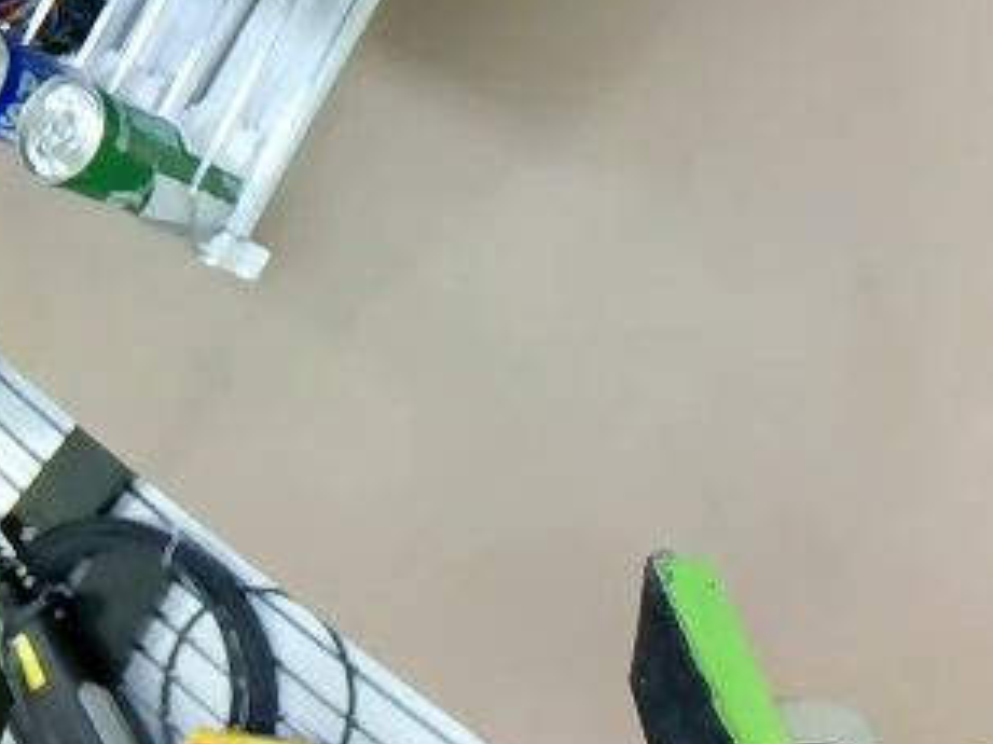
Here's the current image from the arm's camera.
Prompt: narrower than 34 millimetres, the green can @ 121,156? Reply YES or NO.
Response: NO

